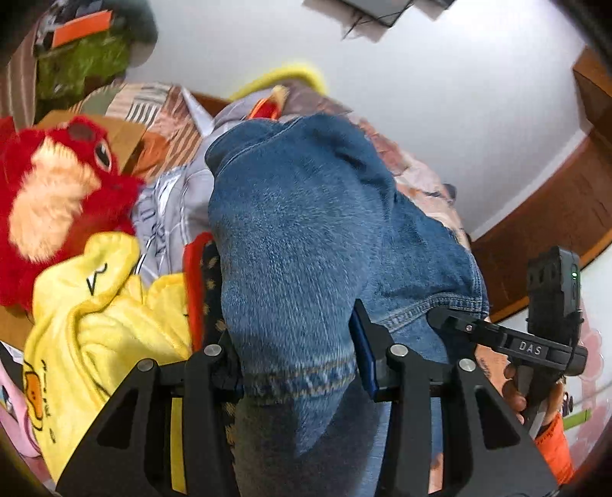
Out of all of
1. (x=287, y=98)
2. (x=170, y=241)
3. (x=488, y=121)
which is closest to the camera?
(x=170, y=241)

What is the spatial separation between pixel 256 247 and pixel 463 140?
1.660m

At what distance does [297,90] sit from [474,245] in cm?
234.4

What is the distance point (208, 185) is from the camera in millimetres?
303

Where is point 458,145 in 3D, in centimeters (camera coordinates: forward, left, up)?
(121.3, -101.2, 67.5)

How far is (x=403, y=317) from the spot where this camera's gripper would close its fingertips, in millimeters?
76

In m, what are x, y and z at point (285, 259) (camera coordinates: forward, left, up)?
(0.096, 0.009, -0.005)

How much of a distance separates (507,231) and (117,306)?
2509 millimetres

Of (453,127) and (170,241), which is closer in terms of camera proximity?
(170,241)

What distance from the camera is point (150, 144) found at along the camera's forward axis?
1.490 ft

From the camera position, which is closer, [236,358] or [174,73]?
[236,358]

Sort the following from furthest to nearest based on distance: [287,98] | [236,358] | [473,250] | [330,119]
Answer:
[473,250], [287,98], [330,119], [236,358]

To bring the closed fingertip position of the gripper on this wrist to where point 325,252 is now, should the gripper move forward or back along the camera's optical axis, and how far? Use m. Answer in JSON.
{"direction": "back", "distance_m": 0.031}

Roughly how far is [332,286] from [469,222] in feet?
7.687

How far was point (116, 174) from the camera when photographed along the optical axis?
0.809 ft

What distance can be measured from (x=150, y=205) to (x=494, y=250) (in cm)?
245.9

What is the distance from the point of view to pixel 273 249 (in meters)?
0.099

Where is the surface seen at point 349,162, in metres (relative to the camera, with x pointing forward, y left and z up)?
(0.131, -0.026, 0.050)

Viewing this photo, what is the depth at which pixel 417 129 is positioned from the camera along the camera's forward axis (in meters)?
1.173

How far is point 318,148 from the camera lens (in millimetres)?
127

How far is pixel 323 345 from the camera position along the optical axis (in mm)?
81

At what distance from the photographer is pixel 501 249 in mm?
1619

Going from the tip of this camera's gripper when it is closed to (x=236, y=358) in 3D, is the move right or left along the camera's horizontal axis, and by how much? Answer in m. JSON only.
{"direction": "left", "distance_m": 0.026}

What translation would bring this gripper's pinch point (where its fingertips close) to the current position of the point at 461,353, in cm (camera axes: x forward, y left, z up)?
(1.7, -12.8, -5.3)

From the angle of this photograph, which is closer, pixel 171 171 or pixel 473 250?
pixel 171 171

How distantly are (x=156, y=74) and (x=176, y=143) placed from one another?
91.6 cm

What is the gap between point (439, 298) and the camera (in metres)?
0.174
